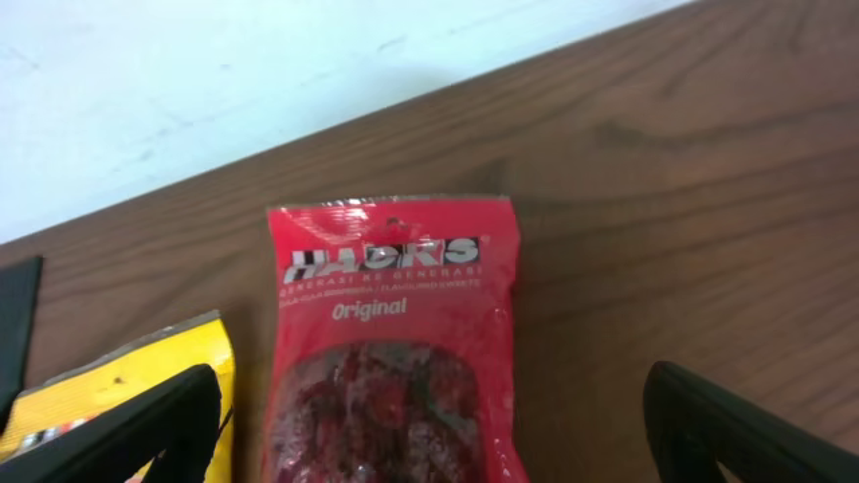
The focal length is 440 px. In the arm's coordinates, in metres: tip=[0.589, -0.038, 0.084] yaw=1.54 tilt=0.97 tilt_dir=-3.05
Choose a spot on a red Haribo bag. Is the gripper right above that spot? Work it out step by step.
Red Haribo bag: pixel (392, 396)
Going straight down, the gripper lands at: (454, 430)
Gap right in the image ≈ -0.020 m
Gap up in the image ≈ 0.011 m
Image right, in the arm's axes = (cos(yaw), sin(yaw)) = (cos(1.54), sin(1.54)) = (0.031, 1.000)
Image up, in the arm's axes = (-sin(yaw), cos(yaw)) = (-1.000, 0.031)
Move = gap right · image right + gap up · image up = -0.020 · (0.031, 1.000) + 0.011 · (-1.000, 0.031) = (-0.012, -0.020) m
Goal = tip + move = (0.589, -0.038) + (-0.012, -0.020) = (0.577, -0.058) m
Length of the move = √((-0.012)² + (-0.020)²) = 0.023 m
Lined up (within 0.02 m)? 0.023 ≥ 0.02, so no
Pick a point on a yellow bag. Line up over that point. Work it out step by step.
Yellow bag: pixel (55, 407)
Going straight down, the gripper lands at: (454, 430)
Gap right in the image ≈ -0.177 m
Gap up in the image ≈ 0.014 m
Image right, in the arm's axes = (cos(yaw), sin(yaw)) = (cos(1.54), sin(1.54)) = (0.031, 1.000)
Image up, in the arm's axes = (-sin(yaw), cos(yaw)) = (-1.000, 0.031)
Move = gap right · image right + gap up · image up = -0.177 · (0.031, 1.000) + 0.014 · (-1.000, 0.031) = (-0.019, -0.177) m
Goal = tip + move = (0.589, -0.038) + (-0.019, -0.177) = (0.570, -0.215) m
Length of the move = √((-0.019)² + (-0.177)²) = 0.178 m
Lined up before moving (within 0.02 m)? 0.178 ≥ 0.02, so no
